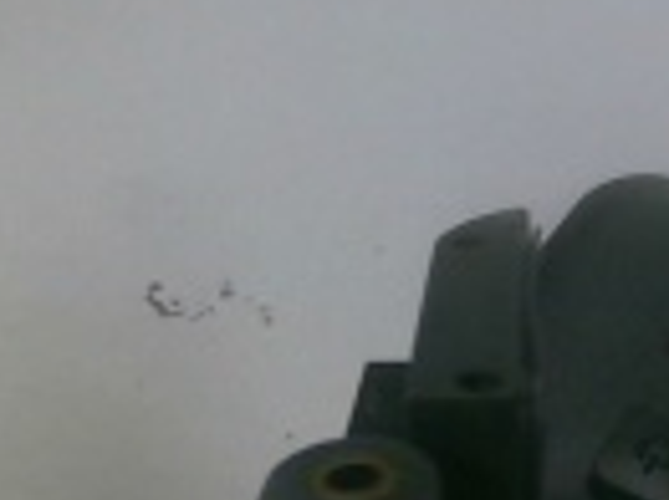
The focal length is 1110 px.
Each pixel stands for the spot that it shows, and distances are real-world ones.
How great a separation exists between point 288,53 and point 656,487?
201mm

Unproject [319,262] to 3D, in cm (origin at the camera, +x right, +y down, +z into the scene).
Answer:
(-0.2, 0.3, 23.1)

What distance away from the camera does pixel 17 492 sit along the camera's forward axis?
0.208 metres

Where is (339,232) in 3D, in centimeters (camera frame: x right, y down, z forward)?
(0.2, -0.4, 23.6)

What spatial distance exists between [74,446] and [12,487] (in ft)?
0.039

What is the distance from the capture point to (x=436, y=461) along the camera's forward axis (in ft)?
0.255

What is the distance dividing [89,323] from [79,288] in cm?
1.1

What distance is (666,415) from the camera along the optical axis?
110 millimetres

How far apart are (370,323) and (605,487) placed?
0.352ft

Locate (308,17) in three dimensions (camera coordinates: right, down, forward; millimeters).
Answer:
(-6, -62, 298)

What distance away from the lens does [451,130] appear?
0.825 ft

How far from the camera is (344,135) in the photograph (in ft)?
0.851

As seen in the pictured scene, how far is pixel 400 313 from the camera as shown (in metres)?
0.215

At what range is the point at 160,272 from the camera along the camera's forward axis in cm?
24.0

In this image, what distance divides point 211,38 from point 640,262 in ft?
0.631

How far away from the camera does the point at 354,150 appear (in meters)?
0.254

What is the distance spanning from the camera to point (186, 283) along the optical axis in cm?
23.7
